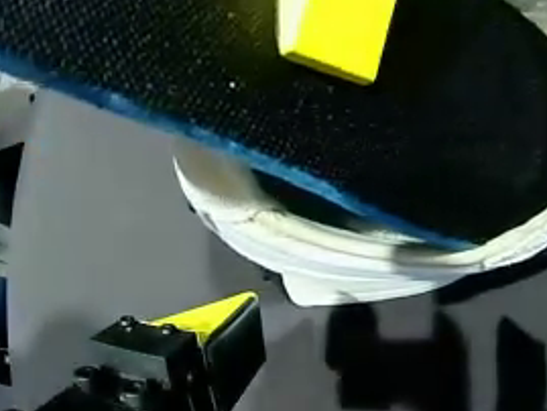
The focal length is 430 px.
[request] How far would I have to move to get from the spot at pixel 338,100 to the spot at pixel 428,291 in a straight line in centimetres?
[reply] about 13.6 centimeters
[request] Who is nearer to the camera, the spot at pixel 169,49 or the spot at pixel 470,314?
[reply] the spot at pixel 169,49
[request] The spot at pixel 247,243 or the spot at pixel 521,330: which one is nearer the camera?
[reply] the spot at pixel 247,243
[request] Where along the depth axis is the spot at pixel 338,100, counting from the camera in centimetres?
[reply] about 7.2 centimeters
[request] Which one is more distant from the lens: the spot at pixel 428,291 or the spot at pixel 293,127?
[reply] the spot at pixel 428,291
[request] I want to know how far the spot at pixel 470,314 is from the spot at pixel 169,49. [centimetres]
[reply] about 16.8 centimeters
